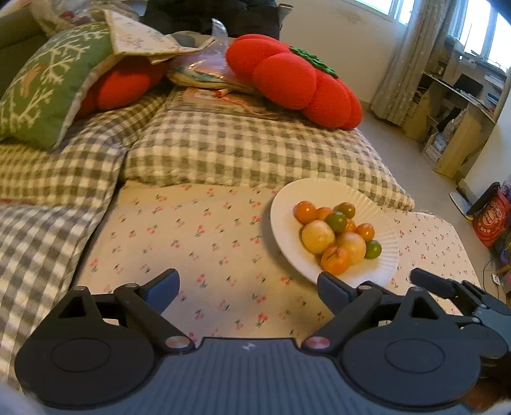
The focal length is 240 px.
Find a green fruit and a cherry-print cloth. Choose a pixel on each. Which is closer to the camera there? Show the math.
Green fruit: at (336, 219), depth ≈ 32.2 cm
Cherry-print cloth: at (240, 289), depth ≈ 29.1 cm
Compare the depths: 29.1 < 32.2
Answer: cherry-print cloth
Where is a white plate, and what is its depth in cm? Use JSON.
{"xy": [323, 192], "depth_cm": 38.5}
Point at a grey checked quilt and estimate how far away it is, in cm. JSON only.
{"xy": [56, 196], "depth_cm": 29.0}
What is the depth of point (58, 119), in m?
0.279
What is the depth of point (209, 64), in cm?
49.4
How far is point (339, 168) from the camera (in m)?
0.416
